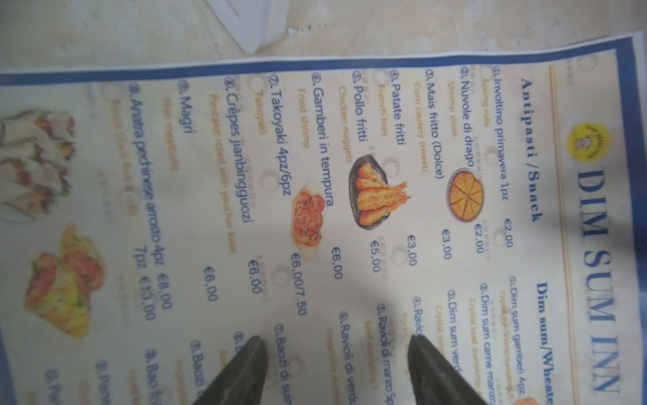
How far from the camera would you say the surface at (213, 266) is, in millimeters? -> About 84 mm.
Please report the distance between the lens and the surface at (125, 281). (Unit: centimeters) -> About 8.0 cm.
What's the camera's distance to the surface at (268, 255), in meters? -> About 0.087 m.
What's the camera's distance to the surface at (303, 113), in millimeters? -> About 90 mm.
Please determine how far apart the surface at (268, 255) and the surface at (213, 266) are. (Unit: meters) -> About 0.021 m.
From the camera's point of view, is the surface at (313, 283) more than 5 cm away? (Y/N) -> Y.
